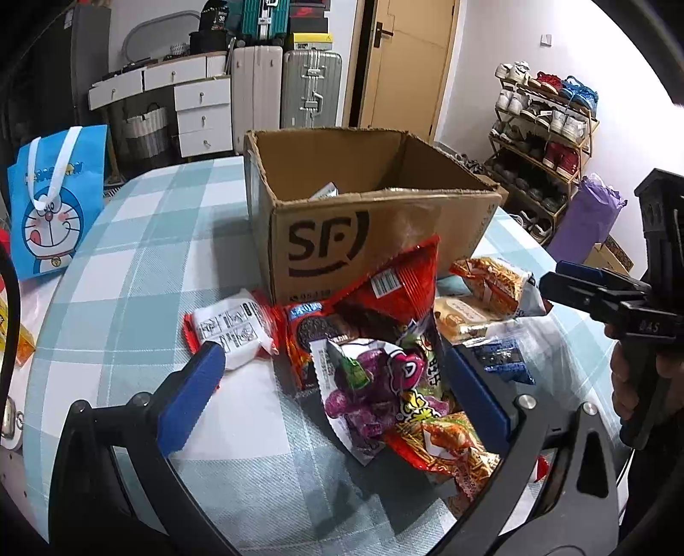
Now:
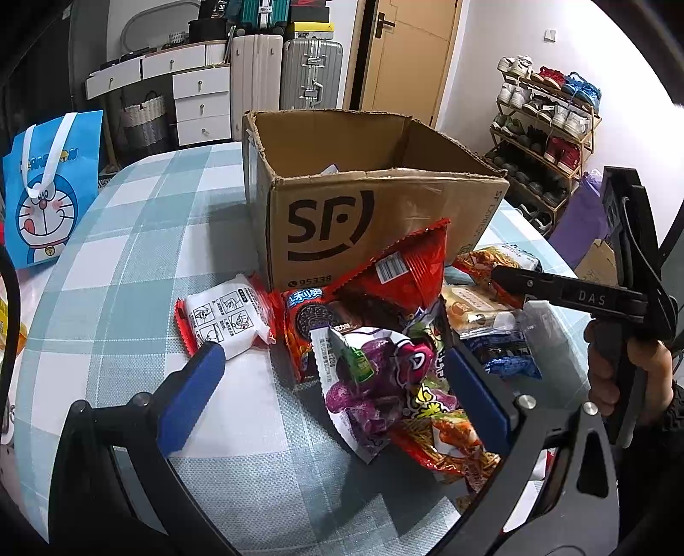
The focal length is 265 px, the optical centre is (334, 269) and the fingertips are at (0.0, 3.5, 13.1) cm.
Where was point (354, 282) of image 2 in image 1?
[351, 296]
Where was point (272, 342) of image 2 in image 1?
[274, 353]
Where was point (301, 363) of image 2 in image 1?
[302, 372]
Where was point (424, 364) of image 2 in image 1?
[415, 373]
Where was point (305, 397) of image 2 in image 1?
[306, 404]
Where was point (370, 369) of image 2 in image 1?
[365, 377]
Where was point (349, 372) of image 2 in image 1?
[346, 380]
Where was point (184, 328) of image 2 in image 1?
[192, 340]
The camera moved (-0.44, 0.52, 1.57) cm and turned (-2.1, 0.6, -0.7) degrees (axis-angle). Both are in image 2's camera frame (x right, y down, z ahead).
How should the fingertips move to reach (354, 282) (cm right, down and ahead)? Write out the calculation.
Match in image 1: (351, 296)
Lens distortion: small
Corrected for the turn = (351, 296) rotated by (2.1, -0.6, 0.7) degrees = (348, 286)
Parallax in x = 348 - 354 = -6 px, too small to triangulate
Estimated depth ≈ 22.5 cm
Right of the camera = (x - centre x) · depth / focal length = (354 - 334) · 22.5 / 265 = 1.7 cm
Down from the camera = (y - centre y) · depth / focal length = (282 - 269) · 22.5 / 265 = 1.1 cm
Offset = (right, down, depth) - fingertips = (1.7, 1.1, 22.5) - (0.0, 3.5, 13.1) = (1.7, -2.4, 9.4) cm
Is that point where the fingertips would close? no
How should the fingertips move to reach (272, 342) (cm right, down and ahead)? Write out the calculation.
Match in image 1: (274, 353)
Lens distortion: small
Corrected for the turn = (274, 353) rotated by (2.1, -0.6, 0.7) degrees = (271, 342)
Parallax in x = 271 - 272 = -1 px, too small to triangulate
Estimated depth ≈ 22.3 cm
Right of the camera ≈ -5.5 cm
Down from the camera ≈ 6.4 cm
Offset = (right, down, depth) - fingertips = (-5.5, 6.4, 22.3) - (0.0, 3.5, 13.1) = (-5.5, 2.9, 9.2) cm
Is that point where the fingertips would close? no
